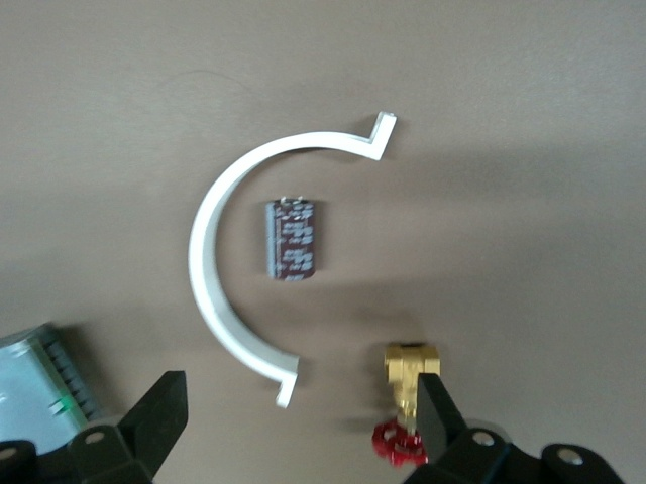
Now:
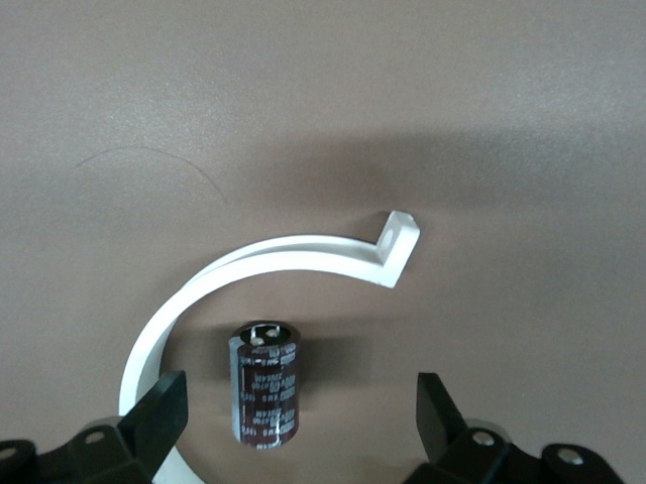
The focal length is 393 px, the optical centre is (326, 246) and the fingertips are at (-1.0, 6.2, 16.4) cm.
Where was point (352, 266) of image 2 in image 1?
[350, 144]
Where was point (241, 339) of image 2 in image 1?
[274, 202]
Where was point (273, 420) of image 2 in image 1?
[296, 258]
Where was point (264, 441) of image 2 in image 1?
[291, 273]
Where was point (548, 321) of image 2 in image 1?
[500, 198]
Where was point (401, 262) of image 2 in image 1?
[384, 139]
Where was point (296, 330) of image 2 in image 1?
[313, 201]
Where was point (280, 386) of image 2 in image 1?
[301, 233]
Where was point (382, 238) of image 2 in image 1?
[372, 132]
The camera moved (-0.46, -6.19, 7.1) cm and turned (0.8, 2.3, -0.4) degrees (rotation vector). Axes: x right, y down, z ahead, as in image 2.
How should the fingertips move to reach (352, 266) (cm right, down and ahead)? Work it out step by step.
Same point in image 1: (350, 144)
Lens distortion: small
Corrected for the turn = (350, 144) rotated by (-0.8, -2.3, 0.4) degrees = (335, 150)
Disparity in y = 150 - 266 = -116 px
Pixels from centre = 150 - 246 = -96 px
Depth = (focal length * move down - pixels from centre * move ahead) / disparity = (393 * (-6.19) - (-96) * 7.1) / (-116) = (-2432.67 - (-681.6)) / (-116) = -1751.07 / (-116) = 15.1 cm
Right of the camera = (x - centre x) * depth / focal length = (352 - 326) * 15.1 / 393 = 1.0 cm
Down from the camera = (y - centre y) * depth / focal length = (266 - 246) * 15.1 / 393 = 0.8 cm
From the fingertips = (right, down, depth) - fingertips = (1.0, 0.8, 15.1) - (-1.0, 6.2, 16.4) = (2.0, -5.4, -1.3) cm
If I closed now, would that point be between the fingertips? no
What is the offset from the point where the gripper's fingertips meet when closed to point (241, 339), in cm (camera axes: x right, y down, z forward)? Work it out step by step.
Same point in image 1: (274, 202)
Lens distortion: small
Corrected for the turn = (274, 202) rotated by (-0.8, -2.3, 0.4) degrees = (258, 207)
Disparity in y = 207 - 339 = -132 px
Pixels from centre = 207 - 246 = -39 px
Depth = (focal length * move down - pixels from centre * move ahead) / disparity = (393 * (-6.19) - (-39) * 7.1) / (-132) = (-2432.67 - (-276.9)) / (-132) = -2155.77 / (-132) = 16.3 cm
Right of the camera = (x - centre x) * depth / focal length = (241 - 326) * 16.3 / 393 = -3.5 cm
Down from the camera = (y - centre y) * depth / focal length = (339 - 246) * 16.3 / 393 = 3.9 cm
From the fingertips = (right, down, depth) - fingertips = (-3.5, 3.9, 16.3) - (-1.0, 6.2, 16.4) = (-2.5, -2.3, -0.1) cm
If I closed now, would that point be between the fingertips? no
